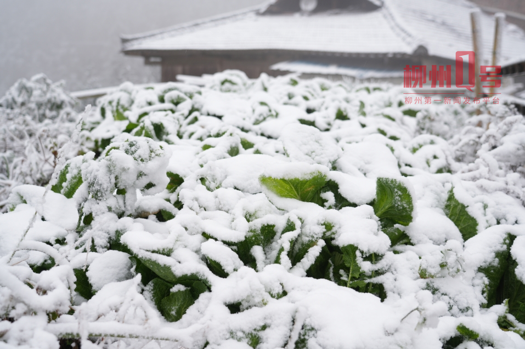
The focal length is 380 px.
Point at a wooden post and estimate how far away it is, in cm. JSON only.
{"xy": [476, 48], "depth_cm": 325.4}
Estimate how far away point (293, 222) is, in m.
1.235
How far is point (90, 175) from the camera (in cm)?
122.2
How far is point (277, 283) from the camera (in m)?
1.128
